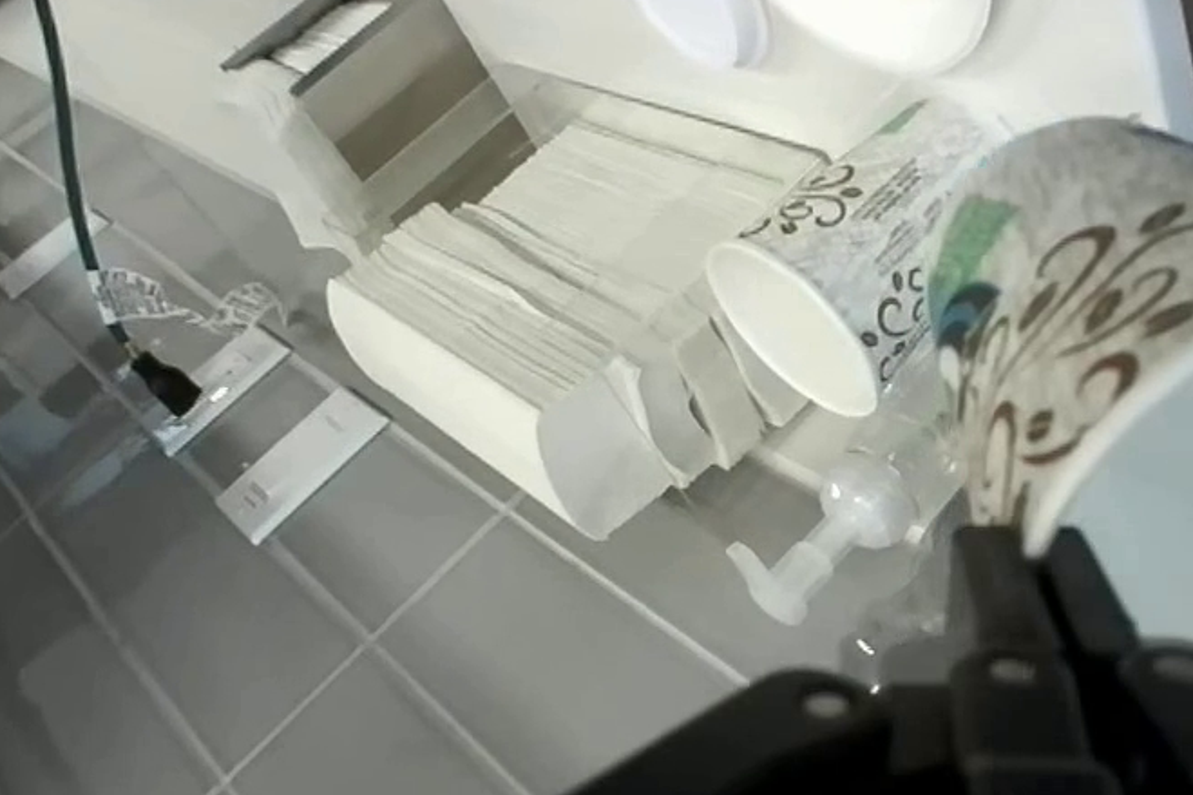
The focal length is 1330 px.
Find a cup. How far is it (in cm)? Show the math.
Pixel: (813, 276)
Edge pixels: (767, 364), (956, 105)
Size in pixels = sqrt((956 - 767)**2 + (364 - 105)**2) = 321 px
True size ~ 12.4 cm
Depth = focal length * true size / size in pixels = 1330 * 12.4 / 321 = 51.4 cm
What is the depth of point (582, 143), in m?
0.77
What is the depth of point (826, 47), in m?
0.56
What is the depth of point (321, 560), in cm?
77.9
